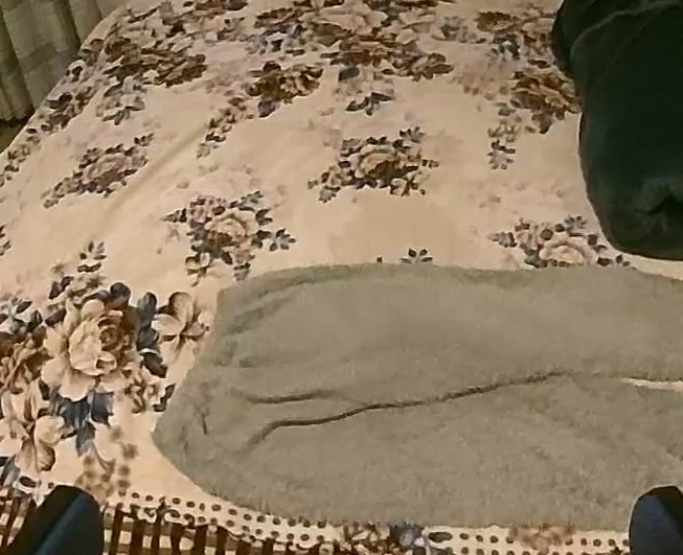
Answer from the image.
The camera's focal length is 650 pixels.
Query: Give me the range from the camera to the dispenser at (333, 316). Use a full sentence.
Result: I don't see the dispenser anywhere in the frame.
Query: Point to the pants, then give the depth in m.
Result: (462, 397), 0.84 metres
